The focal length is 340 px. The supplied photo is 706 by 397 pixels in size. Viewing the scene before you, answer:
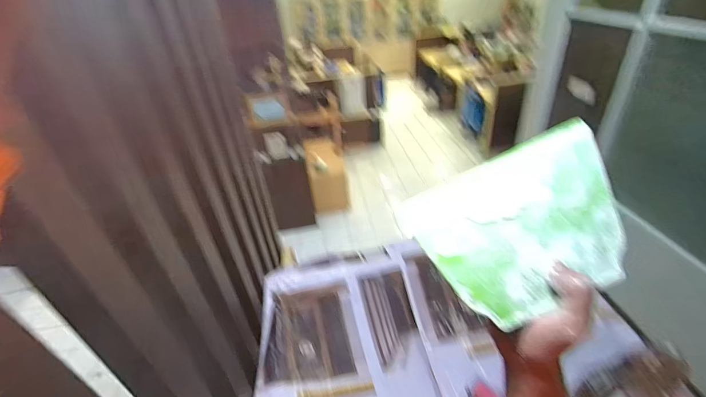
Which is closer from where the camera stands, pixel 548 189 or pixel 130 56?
pixel 548 189

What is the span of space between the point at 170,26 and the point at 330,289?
61.79 inches

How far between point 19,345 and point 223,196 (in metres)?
1.05

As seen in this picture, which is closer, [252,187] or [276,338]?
[276,338]

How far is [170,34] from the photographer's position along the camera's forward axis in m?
1.15

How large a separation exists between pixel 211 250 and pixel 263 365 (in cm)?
72.8

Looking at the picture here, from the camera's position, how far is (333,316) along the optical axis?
2010 mm

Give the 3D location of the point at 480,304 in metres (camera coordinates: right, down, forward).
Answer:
(0.108, 0.090, 0.288)

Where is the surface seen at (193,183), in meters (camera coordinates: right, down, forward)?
(-0.549, -0.050, 1.169)

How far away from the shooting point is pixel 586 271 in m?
0.28

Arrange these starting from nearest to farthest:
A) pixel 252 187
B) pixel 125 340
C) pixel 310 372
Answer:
pixel 125 340, pixel 310 372, pixel 252 187

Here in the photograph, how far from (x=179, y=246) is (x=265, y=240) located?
1.31m

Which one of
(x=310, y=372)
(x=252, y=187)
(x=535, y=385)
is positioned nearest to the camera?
(x=535, y=385)

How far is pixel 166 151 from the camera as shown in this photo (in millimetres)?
1018

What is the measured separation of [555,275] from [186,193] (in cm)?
110.6

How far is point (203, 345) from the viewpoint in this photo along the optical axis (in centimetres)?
109.7

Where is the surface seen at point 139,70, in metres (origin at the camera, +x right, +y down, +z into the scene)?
(-0.601, -0.361, 0.957)

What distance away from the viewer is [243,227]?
1.79 metres

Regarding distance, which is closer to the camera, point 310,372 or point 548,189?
point 548,189

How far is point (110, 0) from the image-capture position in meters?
0.88

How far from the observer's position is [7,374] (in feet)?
1.57

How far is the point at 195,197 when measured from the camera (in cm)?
117.7

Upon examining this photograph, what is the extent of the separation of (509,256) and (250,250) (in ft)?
5.68
